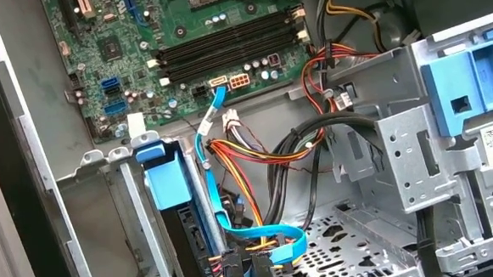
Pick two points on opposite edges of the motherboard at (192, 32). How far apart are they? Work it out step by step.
Physical size ≈ 24.8 cm
Opposite edges: (56, 41), (304, 26)
Size in pixels = √((304 - 56)² + (41 - 26)²) = 248 px
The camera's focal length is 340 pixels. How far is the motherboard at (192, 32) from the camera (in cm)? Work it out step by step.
Depth = focal length · physical size / size in pixels = 340 · 24.8 / 248 = 34.0 cm
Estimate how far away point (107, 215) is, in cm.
32.4
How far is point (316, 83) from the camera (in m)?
0.345
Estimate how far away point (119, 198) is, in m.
0.359
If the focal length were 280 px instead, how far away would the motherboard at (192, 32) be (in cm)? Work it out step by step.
Depth = focal length · physical size / size in pixels = 280 · 24.8 / 248 = 28.0 cm
